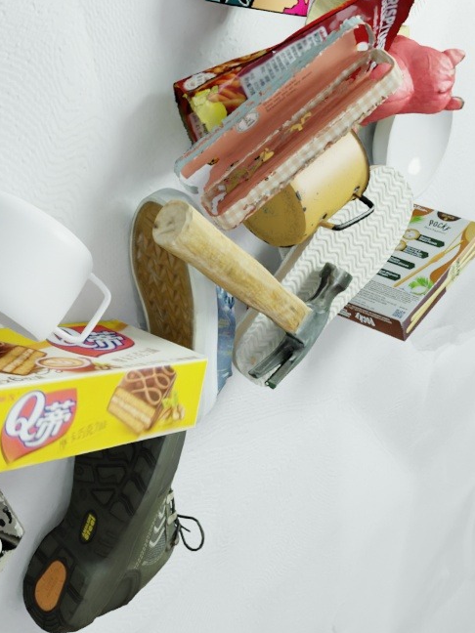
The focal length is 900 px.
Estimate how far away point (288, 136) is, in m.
0.65
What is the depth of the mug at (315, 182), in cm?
80.8
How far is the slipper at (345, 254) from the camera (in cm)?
90.7
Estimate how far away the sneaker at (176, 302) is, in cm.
77.2
